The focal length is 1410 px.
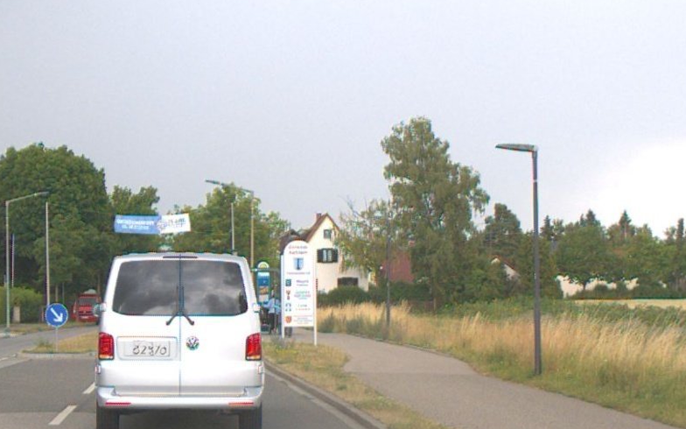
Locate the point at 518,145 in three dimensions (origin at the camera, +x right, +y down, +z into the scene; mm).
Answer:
(3141, -1164, 25910)

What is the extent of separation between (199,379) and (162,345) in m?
0.52

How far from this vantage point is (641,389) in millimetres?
21071

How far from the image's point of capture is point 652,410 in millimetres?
18898

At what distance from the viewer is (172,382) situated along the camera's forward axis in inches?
577

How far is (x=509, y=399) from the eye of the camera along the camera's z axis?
70.0 ft

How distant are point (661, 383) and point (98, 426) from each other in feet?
28.9

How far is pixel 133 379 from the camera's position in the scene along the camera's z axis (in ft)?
48.0

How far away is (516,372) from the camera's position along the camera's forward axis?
88.0 ft

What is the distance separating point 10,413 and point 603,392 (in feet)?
29.7

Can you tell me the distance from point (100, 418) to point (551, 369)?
1063cm

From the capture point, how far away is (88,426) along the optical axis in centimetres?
1669

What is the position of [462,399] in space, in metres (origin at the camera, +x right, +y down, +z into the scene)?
(1.79, 2.65, 21.39)

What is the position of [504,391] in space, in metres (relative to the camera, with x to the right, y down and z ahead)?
(2.63, 2.78, 23.35)

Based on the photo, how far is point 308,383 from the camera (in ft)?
79.6

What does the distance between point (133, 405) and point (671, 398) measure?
333 inches

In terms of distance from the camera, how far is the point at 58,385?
2448 centimetres

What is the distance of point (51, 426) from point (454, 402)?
21.1 ft
